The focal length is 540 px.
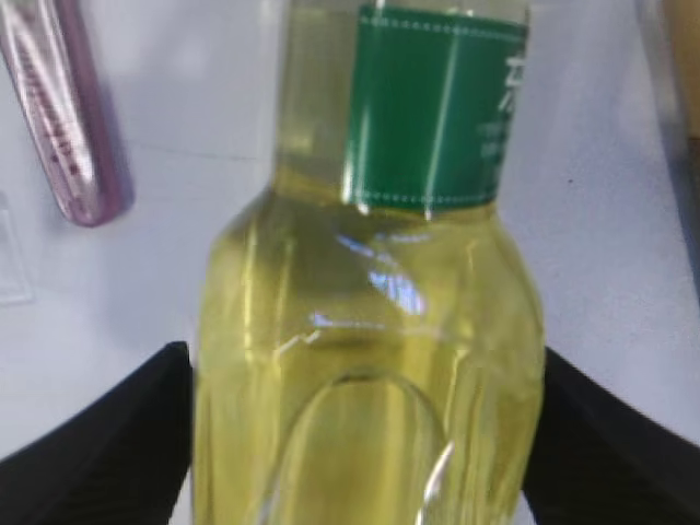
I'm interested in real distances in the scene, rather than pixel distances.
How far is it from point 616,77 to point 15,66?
0.435ft

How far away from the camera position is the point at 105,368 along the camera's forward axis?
5.71 inches

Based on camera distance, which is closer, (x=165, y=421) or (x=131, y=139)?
(x=165, y=421)

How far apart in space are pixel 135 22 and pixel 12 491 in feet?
0.306

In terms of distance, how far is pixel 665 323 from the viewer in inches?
5.60

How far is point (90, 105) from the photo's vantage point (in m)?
0.121

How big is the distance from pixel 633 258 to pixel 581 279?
14 millimetres

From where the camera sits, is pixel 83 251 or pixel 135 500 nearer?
pixel 135 500

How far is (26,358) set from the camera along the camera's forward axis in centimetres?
14.4

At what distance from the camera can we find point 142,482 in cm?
9.2

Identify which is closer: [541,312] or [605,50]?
[605,50]

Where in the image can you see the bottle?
(372, 219)

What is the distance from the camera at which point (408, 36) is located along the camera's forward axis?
0.072 meters

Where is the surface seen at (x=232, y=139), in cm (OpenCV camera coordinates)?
(-2.8, -2.4, 12.5)

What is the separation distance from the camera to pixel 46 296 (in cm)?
13.8

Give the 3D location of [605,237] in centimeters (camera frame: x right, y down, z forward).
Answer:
(6.3, -0.1, 13.4)

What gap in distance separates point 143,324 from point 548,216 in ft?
0.350

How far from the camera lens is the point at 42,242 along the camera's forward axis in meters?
0.133
